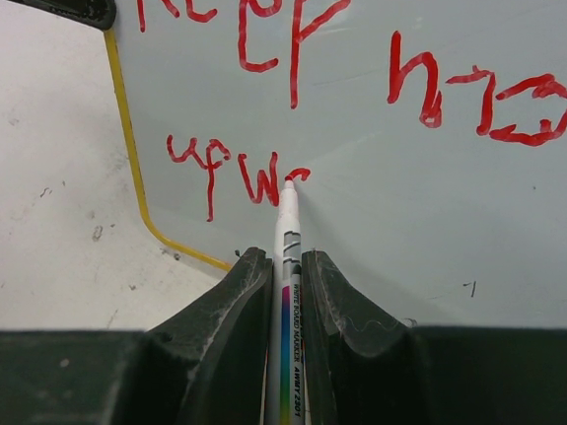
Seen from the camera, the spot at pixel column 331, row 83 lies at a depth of 6 inches.
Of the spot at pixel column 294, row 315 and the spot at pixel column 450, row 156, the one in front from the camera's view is the spot at pixel column 294, row 315.
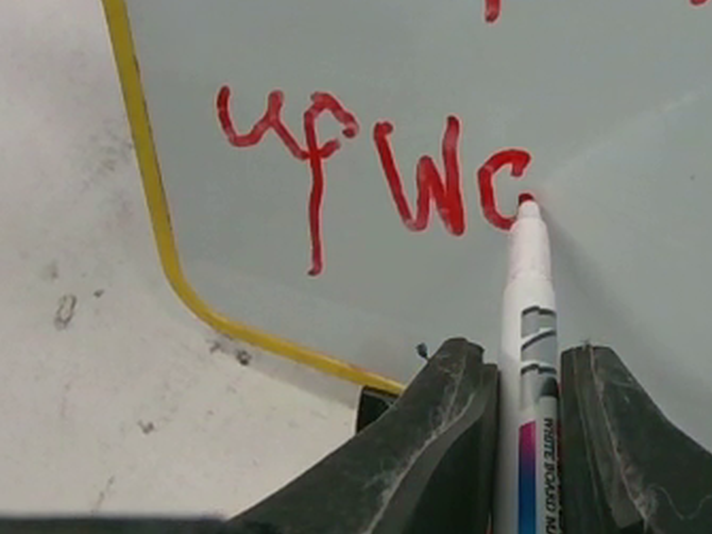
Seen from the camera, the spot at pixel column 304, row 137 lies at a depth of 9 inches.
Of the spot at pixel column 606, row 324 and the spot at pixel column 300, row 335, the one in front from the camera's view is the spot at pixel column 606, row 324.
